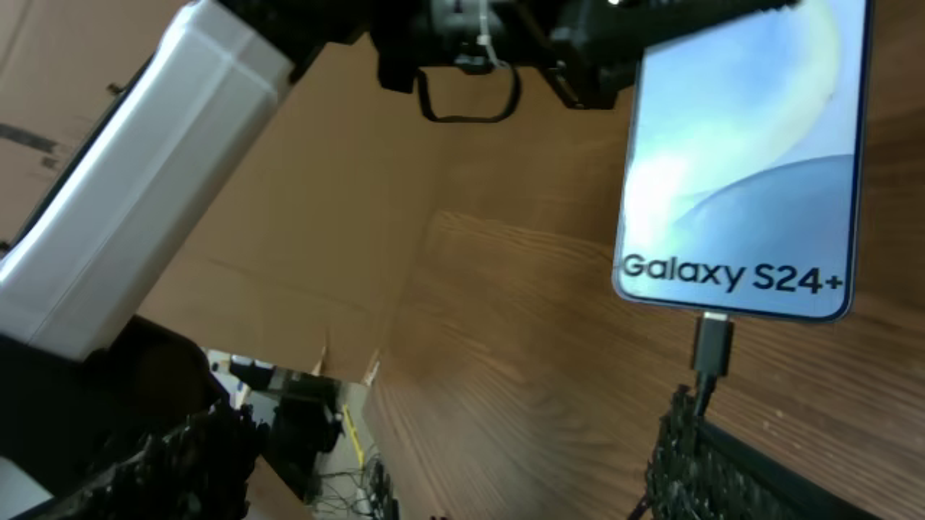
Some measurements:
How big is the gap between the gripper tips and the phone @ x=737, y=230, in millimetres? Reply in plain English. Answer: Measured from the fingertips, the phone @ x=737, y=230 is 131mm away.
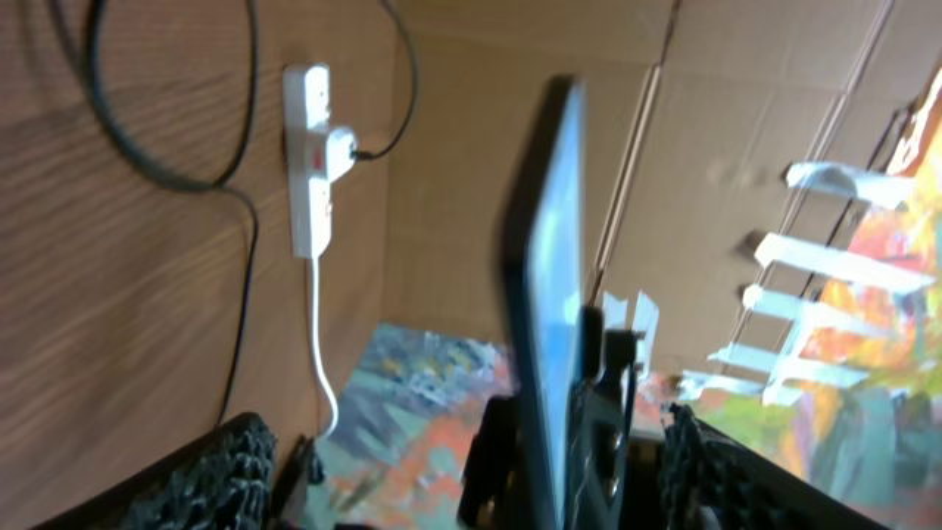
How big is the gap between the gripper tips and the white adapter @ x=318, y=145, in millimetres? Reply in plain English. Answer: Measured from the fingertips, the white adapter @ x=318, y=145 is 433mm away.
